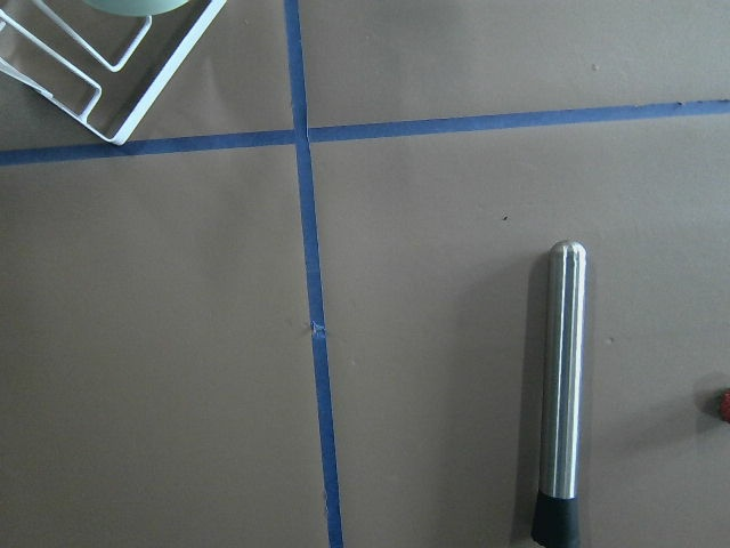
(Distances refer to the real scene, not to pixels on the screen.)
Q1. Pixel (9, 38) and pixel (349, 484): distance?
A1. 38.1 cm

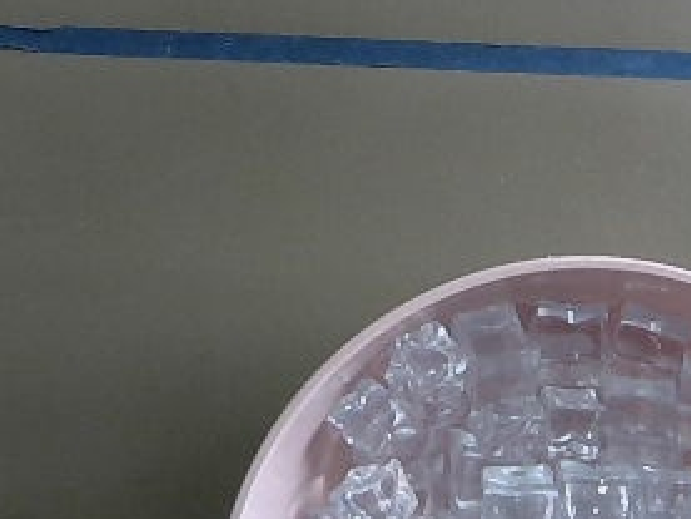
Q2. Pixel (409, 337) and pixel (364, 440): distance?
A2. 3.6 cm

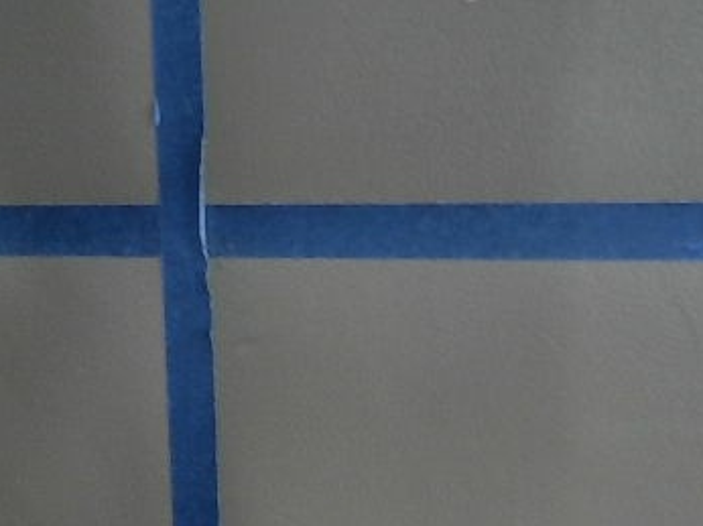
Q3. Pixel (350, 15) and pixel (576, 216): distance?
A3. 5.3 cm

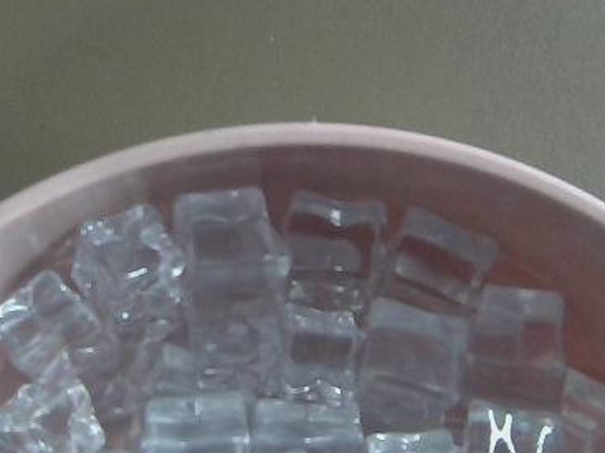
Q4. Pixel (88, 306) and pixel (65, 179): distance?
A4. 5.4 cm

